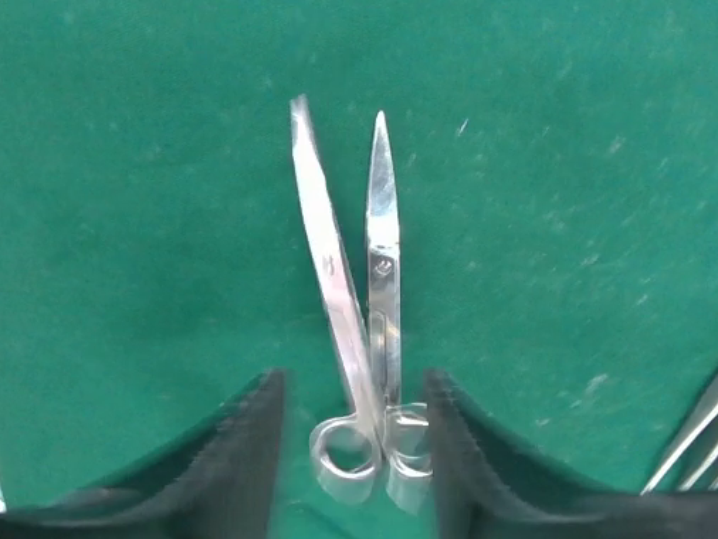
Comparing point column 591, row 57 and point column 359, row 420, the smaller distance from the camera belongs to point column 591, row 57.
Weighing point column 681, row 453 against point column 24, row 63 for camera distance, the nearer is point column 24, row 63.
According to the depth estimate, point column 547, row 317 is 18.9 cm from the camera.
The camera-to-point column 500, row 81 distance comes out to 16.2 cm.
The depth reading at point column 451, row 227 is 17.8 cm.
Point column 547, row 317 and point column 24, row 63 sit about 18.0 cm from each other.
